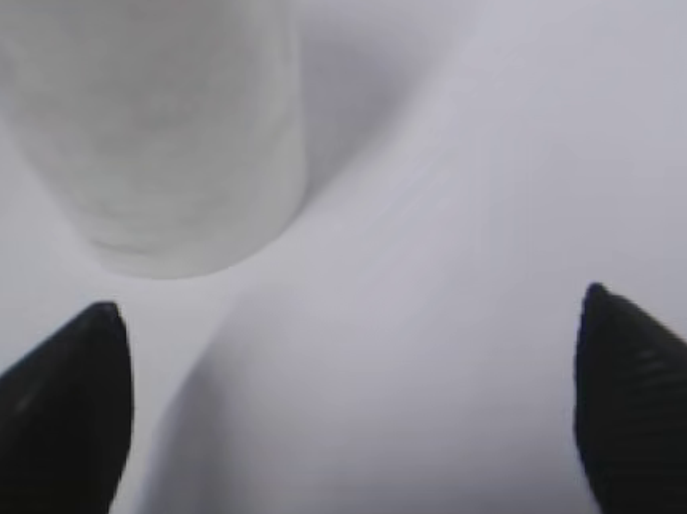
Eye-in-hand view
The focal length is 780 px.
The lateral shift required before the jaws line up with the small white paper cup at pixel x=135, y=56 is 0.031 m to the left.
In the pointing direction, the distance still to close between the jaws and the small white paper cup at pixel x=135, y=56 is 0.012 m.
